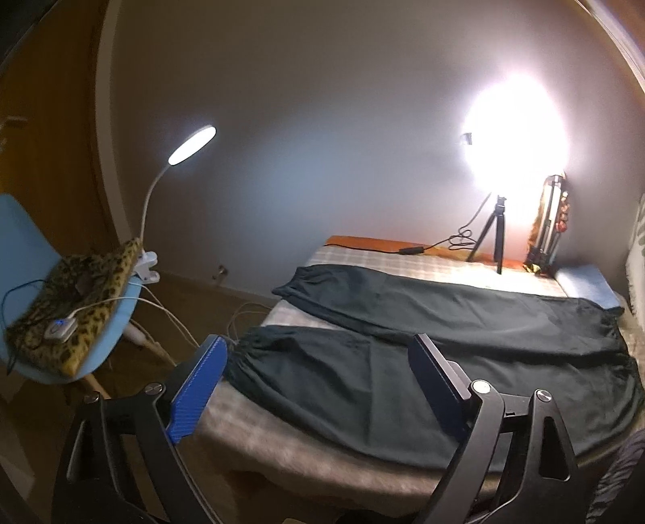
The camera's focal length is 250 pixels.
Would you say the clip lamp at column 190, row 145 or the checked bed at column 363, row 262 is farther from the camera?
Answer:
The checked bed
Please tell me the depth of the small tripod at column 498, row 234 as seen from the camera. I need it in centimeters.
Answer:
About 56.5 centimeters
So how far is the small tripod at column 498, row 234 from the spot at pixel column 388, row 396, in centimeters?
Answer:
About 55.5 centimeters
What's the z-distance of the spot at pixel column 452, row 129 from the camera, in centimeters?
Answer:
About 51.6 centimeters
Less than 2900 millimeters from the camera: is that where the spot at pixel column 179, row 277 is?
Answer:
Yes
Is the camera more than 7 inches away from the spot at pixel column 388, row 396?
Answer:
Yes
